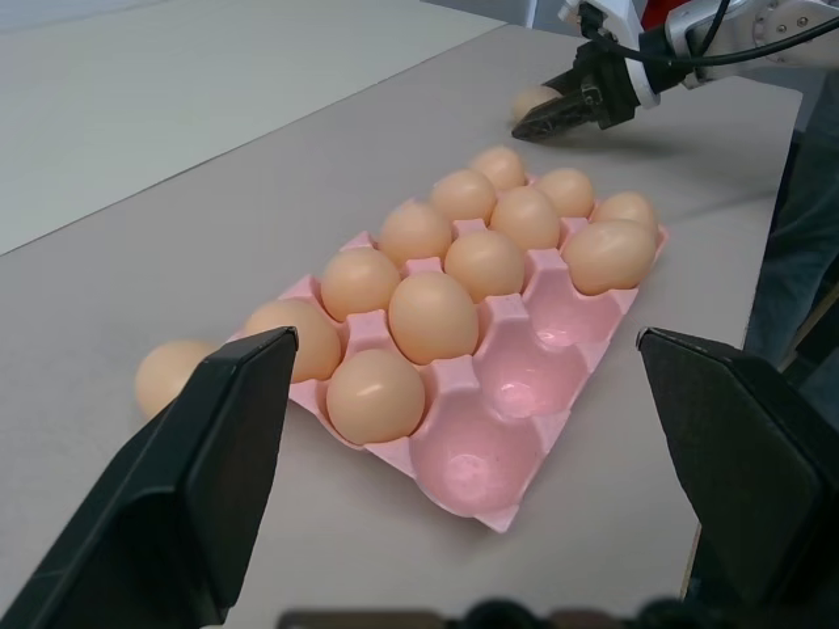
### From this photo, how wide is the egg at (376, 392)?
The egg at (376, 392) measures 1.4 in across.

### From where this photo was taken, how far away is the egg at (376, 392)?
The distance between the lens and the egg at (376, 392) is 7.4 in.

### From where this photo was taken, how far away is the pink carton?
The depth of the pink carton is 9.1 in.

